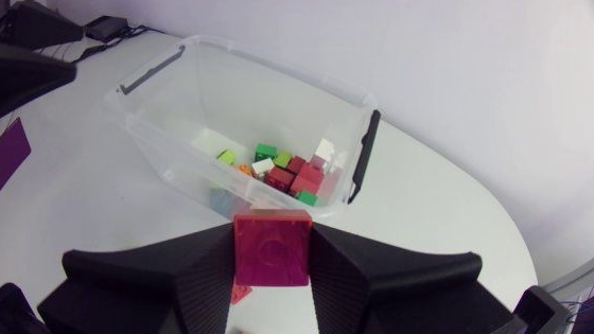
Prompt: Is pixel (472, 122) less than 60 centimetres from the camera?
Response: yes

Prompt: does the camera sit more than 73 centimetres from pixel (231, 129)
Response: no

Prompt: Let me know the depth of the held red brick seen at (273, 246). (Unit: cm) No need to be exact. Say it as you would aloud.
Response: nine centimetres

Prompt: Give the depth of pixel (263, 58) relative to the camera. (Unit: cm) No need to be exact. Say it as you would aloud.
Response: twenty-nine centimetres

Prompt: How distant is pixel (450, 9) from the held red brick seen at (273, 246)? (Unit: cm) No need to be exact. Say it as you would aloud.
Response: forty-eight centimetres

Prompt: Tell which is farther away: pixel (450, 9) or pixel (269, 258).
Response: pixel (450, 9)

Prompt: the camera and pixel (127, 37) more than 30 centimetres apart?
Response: yes

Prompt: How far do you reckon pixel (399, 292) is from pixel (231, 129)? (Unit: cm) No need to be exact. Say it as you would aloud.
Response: forty centimetres

